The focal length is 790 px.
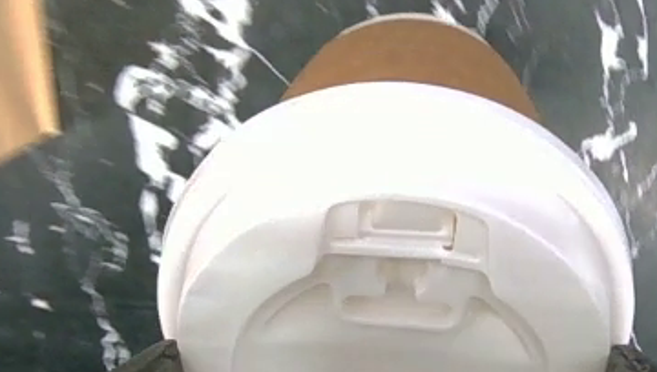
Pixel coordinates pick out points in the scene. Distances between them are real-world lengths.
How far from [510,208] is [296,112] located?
0.123 ft

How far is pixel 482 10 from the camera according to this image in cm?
31.3

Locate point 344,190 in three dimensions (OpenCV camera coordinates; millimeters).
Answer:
(3, 1, 122)

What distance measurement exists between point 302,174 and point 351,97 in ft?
0.048

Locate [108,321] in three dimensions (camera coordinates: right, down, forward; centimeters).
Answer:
(-10.6, 6.7, 39.8)

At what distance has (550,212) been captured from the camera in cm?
12.3

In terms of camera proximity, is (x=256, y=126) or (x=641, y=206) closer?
(x=256, y=126)

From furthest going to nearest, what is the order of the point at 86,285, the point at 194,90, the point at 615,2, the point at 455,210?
the point at 86,285 > the point at 194,90 > the point at 615,2 > the point at 455,210

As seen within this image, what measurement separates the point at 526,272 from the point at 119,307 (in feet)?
0.998

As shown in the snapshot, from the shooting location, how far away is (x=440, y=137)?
0.124 m

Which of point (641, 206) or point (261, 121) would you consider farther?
point (641, 206)

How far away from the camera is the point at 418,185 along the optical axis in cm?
12.0

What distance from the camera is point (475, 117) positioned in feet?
0.413

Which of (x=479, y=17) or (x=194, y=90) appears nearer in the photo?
(x=479, y=17)

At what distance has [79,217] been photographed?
384mm

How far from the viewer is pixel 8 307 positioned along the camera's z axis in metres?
0.409

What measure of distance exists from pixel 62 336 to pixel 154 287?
60 millimetres

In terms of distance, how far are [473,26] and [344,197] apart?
8.32 inches

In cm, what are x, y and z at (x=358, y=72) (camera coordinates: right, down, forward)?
(0.7, -2.4, 17.0)

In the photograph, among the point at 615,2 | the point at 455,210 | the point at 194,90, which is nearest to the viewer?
the point at 455,210

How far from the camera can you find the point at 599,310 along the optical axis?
0.126 m

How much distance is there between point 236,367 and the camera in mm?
142

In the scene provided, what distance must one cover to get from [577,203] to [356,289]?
3.9cm
